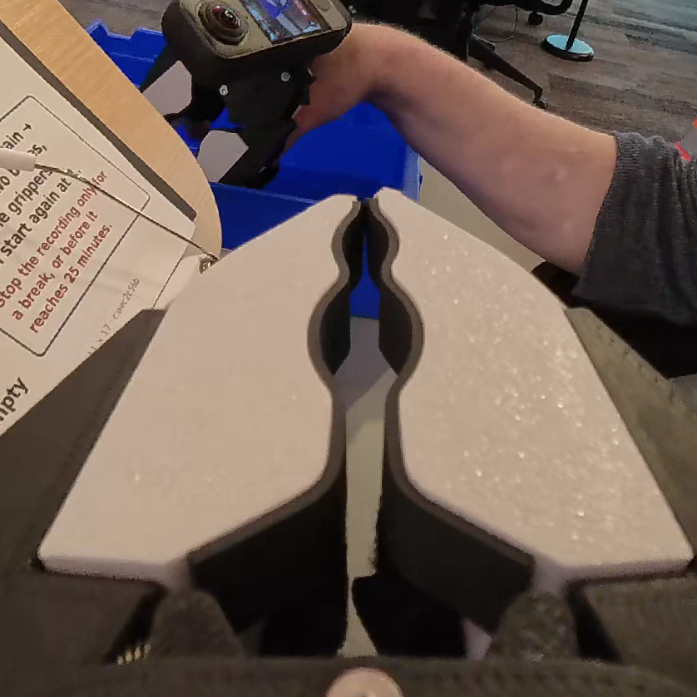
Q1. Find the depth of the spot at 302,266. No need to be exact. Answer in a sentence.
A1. The depth is 0.10 m.

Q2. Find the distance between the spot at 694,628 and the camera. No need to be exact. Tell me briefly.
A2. 0.06 m from the camera.

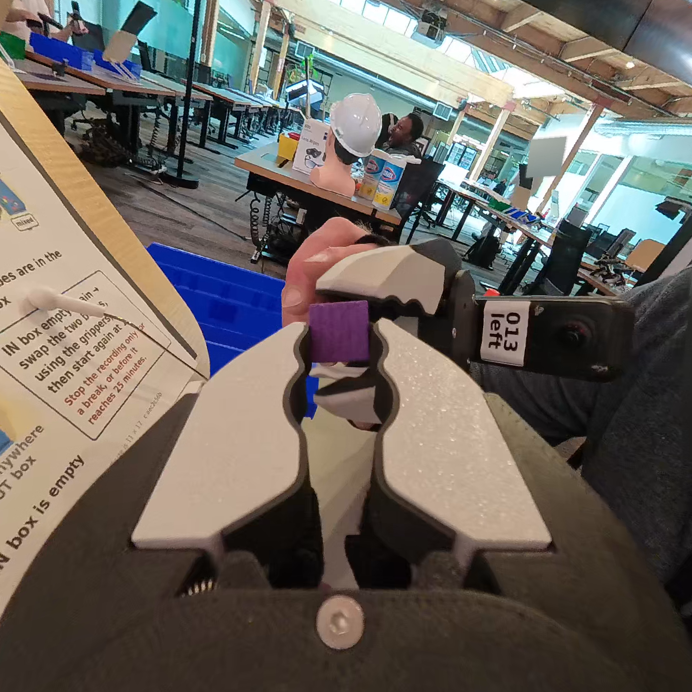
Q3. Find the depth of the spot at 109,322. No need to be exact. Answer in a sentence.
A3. The depth is 0.20 m.

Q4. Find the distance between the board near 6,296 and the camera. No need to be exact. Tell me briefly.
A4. 0.15 m from the camera.

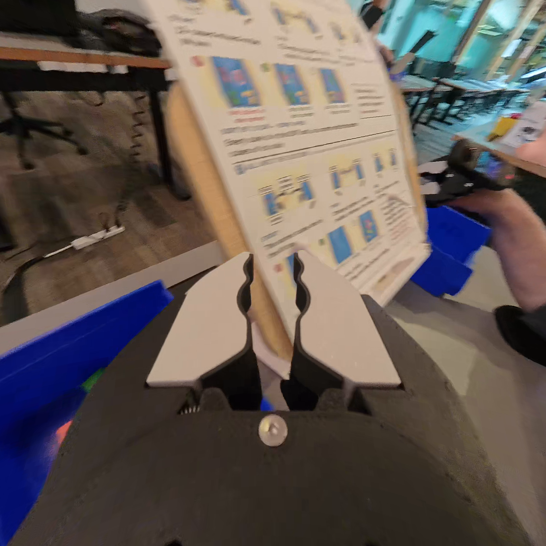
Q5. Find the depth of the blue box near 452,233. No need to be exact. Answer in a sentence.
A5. The depth is 0.59 m.

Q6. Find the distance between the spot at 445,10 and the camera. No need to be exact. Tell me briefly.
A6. 4.80 m from the camera.

